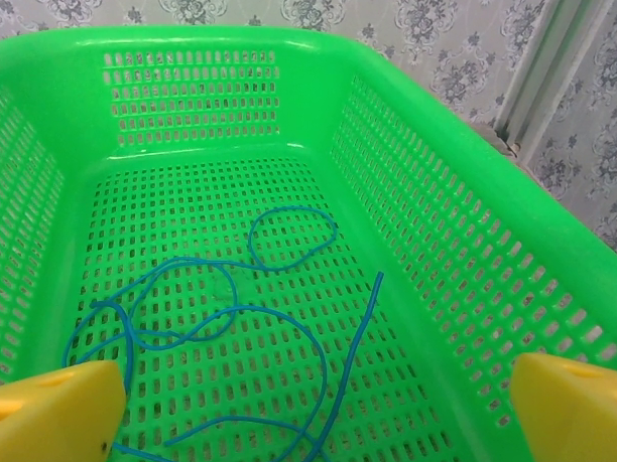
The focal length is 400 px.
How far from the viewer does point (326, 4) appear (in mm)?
383

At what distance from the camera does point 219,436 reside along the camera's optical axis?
173 mm

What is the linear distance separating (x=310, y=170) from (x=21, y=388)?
261 mm

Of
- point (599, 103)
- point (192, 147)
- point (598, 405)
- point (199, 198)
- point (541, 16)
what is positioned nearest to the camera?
point (598, 405)

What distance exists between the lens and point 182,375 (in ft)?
0.638

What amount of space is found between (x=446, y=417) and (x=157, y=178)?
247mm

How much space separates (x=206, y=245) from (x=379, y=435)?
0.508 feet

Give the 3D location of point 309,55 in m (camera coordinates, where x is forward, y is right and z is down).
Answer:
(0.278, 0.000, -0.125)

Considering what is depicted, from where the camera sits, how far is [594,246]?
0.141 meters

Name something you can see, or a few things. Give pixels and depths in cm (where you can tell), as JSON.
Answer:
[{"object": "green basket", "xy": [443, 238], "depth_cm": 21.0}, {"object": "blue cable", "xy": [350, 358]}]

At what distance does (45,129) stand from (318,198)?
0.184 meters

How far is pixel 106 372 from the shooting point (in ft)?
0.292

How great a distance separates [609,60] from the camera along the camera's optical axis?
361 millimetres

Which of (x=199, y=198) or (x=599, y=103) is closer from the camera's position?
(x=199, y=198)

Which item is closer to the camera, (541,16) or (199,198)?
(199,198)

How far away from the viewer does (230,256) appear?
254mm

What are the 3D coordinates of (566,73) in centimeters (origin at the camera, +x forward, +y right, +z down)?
(40.6, 27.1, -16.6)

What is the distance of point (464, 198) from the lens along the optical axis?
19.5 centimetres
